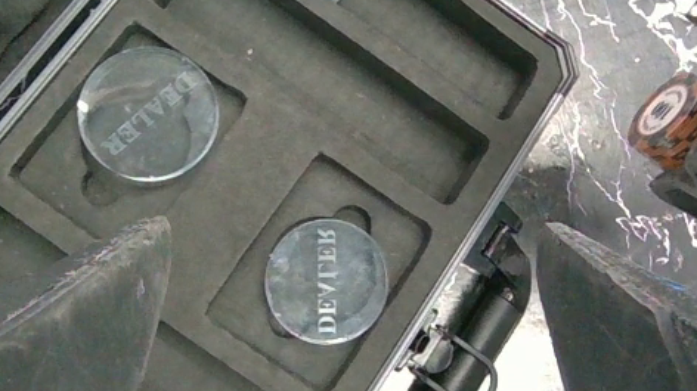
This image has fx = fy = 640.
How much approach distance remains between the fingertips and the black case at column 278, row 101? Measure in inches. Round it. 5 inches
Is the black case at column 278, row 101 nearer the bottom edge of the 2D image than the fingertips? no
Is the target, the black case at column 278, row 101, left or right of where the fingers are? left
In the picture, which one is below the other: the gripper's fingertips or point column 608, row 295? point column 608, row 295
